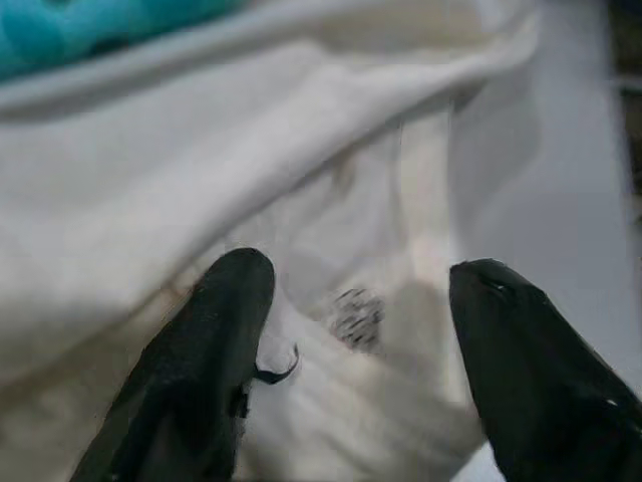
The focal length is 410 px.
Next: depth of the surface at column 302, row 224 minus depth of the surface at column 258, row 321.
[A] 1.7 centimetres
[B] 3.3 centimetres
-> [B] 3.3 centimetres
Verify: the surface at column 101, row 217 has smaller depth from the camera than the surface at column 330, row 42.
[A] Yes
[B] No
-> [A] Yes
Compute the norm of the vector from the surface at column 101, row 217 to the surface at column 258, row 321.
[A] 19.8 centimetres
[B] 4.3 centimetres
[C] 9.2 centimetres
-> [B] 4.3 centimetres
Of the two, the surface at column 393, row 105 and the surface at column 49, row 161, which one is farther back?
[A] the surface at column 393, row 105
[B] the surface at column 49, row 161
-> [A] the surface at column 393, row 105
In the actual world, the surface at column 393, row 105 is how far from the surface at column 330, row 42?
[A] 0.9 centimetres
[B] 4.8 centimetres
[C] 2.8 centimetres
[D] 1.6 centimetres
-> [C] 2.8 centimetres
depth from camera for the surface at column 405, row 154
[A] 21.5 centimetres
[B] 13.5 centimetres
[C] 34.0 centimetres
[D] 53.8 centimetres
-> [B] 13.5 centimetres
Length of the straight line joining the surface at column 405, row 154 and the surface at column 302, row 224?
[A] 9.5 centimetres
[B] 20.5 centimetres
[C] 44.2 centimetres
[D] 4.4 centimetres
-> [D] 4.4 centimetres
